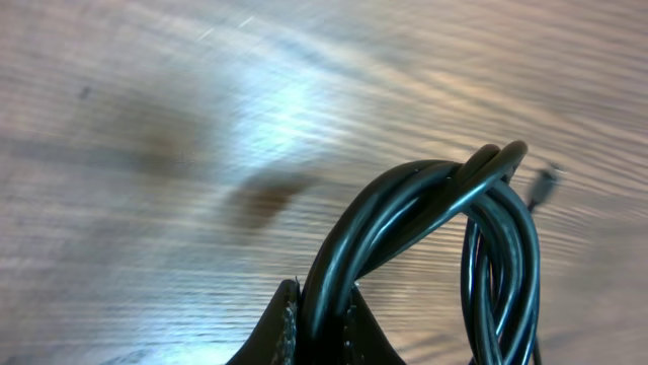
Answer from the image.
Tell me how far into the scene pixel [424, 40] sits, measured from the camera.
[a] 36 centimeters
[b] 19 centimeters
b
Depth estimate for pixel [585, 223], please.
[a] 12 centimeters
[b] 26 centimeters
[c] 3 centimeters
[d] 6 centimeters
b
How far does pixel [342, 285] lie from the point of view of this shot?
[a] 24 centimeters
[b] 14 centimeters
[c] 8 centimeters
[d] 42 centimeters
c
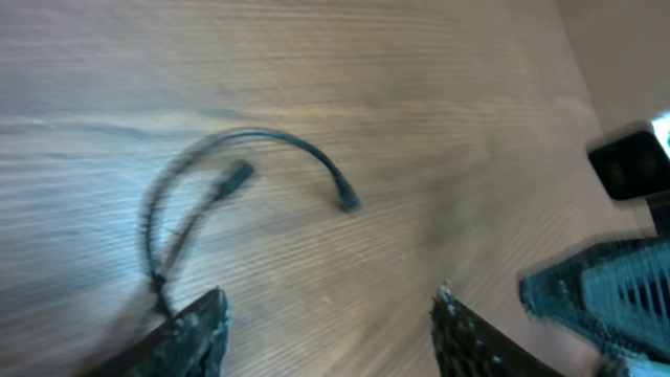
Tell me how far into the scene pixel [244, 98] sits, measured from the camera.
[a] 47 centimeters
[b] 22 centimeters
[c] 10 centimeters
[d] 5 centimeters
b
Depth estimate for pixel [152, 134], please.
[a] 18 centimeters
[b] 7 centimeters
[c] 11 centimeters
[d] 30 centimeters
a
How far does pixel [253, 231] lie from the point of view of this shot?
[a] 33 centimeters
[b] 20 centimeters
b
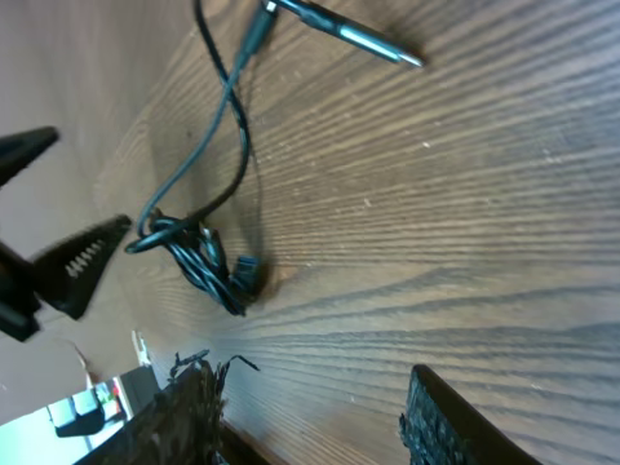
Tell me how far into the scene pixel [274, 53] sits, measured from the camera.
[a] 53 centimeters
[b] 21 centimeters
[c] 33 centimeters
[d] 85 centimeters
b
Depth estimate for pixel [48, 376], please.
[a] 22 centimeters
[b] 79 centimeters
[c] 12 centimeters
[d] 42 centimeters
b
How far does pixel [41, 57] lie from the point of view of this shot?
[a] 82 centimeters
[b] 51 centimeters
a
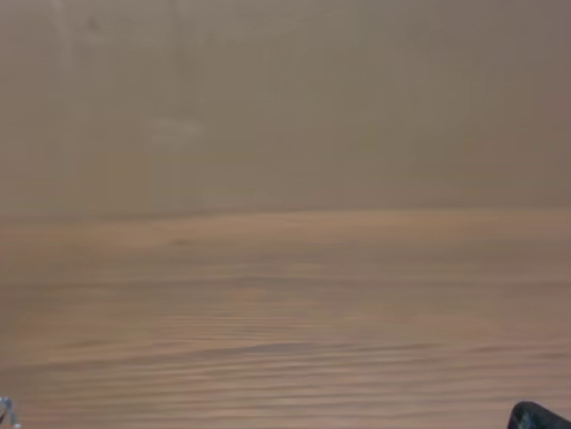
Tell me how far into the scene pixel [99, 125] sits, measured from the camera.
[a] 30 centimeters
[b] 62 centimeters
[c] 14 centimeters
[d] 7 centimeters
b
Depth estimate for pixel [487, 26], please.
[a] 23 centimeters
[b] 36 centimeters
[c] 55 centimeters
c
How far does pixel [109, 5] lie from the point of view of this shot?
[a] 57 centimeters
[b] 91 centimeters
a
